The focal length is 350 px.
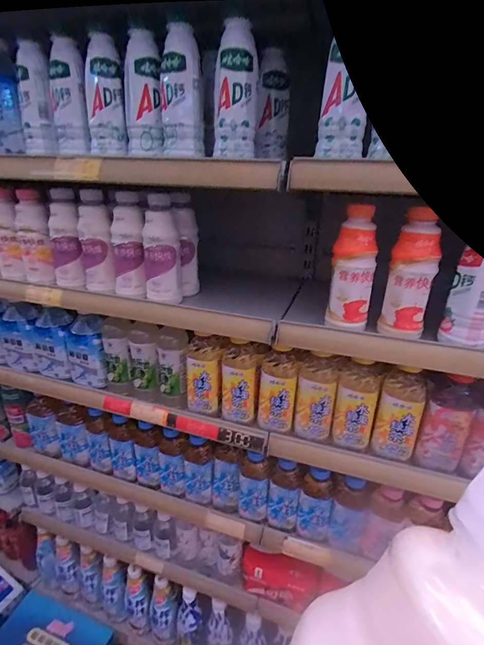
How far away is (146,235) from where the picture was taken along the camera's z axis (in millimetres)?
610

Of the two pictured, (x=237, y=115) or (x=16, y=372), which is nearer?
(x=237, y=115)

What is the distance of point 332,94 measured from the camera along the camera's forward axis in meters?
0.45

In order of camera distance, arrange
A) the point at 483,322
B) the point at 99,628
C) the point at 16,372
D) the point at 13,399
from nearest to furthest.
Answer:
the point at 483,322 < the point at 16,372 < the point at 13,399 < the point at 99,628

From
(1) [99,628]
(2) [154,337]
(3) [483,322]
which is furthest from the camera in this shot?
(1) [99,628]

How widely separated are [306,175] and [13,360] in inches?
30.72

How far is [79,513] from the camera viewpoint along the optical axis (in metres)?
1.03

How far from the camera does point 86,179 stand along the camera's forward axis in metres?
0.56

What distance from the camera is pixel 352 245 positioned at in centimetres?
51.8

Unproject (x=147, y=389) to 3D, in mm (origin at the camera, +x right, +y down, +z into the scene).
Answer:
(-201, 143, 737)

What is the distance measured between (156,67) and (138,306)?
37.5 centimetres

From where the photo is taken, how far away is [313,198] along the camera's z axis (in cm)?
76.2

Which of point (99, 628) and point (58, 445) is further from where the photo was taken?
point (99, 628)

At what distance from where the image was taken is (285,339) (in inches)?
22.31

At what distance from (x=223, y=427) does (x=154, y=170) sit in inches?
19.05

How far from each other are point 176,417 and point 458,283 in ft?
1.83

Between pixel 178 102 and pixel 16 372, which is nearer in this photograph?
pixel 178 102

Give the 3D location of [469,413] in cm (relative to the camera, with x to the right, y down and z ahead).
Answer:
(36.6, 14.7, 55.7)

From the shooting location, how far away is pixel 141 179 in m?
0.57

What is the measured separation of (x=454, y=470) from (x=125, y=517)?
859 millimetres

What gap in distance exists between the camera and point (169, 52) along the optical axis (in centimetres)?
49.0

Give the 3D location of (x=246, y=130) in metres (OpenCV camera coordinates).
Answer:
(0.006, -0.277, 0.497)

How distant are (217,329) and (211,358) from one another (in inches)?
3.23
